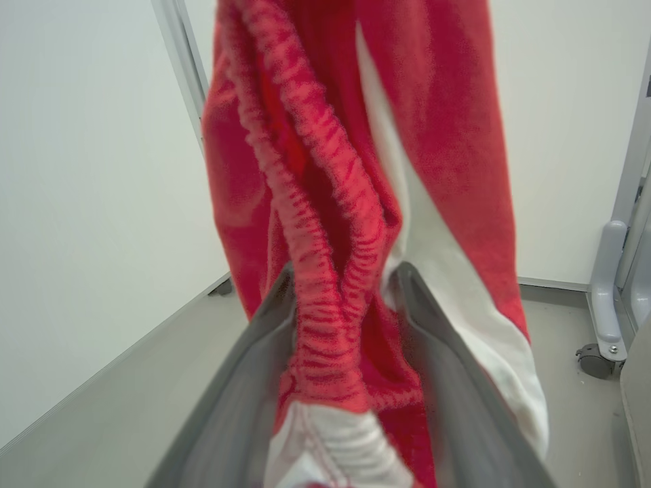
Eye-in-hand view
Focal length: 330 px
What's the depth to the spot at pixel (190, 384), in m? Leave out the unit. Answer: 0.76
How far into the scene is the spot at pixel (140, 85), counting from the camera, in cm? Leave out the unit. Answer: 72
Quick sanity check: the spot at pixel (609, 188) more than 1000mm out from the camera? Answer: no
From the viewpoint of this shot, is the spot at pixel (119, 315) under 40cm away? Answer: no
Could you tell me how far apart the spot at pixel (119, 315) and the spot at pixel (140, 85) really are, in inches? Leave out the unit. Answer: 20
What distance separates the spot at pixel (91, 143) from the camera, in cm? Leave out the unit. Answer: 66
